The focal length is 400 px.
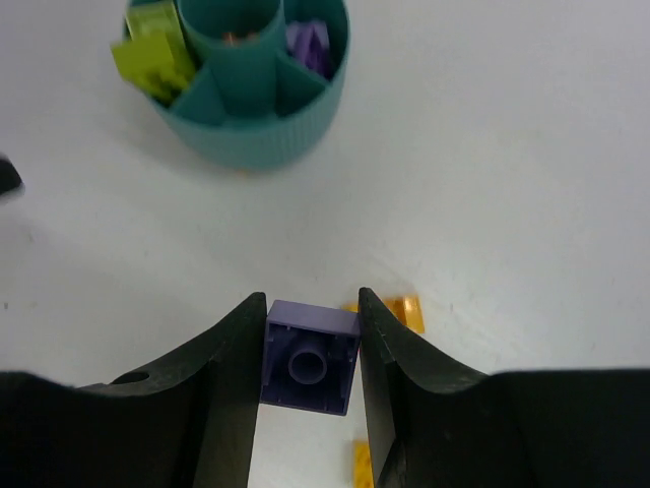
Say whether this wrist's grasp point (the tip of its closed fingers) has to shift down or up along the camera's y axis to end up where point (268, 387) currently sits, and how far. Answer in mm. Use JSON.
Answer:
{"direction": "down", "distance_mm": 27}

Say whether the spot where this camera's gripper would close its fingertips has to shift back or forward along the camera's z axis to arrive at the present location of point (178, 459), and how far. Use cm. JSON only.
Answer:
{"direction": "back", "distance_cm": 8.8}

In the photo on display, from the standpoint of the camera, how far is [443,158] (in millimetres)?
352

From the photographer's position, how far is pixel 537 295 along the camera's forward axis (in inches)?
13.24

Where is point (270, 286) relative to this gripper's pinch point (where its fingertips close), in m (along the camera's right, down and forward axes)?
(-0.041, 0.013, 0.178)

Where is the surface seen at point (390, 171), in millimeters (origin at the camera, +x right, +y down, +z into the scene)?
(55, -65, 347)

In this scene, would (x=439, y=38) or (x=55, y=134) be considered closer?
(x=55, y=134)

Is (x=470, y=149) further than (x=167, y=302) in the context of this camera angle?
Yes

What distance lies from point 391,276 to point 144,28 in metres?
0.249

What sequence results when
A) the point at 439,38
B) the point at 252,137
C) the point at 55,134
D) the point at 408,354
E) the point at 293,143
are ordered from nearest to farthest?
the point at 408,354, the point at 252,137, the point at 293,143, the point at 55,134, the point at 439,38

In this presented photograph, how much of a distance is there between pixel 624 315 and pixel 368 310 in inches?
12.91

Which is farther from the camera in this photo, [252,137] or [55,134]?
[55,134]

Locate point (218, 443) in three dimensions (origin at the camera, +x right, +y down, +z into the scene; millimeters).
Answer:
(-21, 39, 79)

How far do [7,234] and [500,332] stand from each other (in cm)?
41.1

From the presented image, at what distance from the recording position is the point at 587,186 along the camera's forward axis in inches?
13.96

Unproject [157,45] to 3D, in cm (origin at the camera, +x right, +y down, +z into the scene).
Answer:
(-9.3, -11.1, 21.8)

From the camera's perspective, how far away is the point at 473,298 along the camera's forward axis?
1.094ft

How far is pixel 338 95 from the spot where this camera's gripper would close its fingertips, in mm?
186

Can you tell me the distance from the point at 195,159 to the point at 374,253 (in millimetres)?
171

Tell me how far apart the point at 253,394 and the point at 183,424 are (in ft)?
0.183

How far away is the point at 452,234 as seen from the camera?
0.341 metres

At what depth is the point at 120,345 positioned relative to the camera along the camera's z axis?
12.35 inches

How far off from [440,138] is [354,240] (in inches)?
4.72

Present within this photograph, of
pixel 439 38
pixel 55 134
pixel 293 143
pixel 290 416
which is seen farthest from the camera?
pixel 439 38

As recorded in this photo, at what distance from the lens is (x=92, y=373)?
30.9 cm

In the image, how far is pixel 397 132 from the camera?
353mm

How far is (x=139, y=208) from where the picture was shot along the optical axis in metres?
0.332
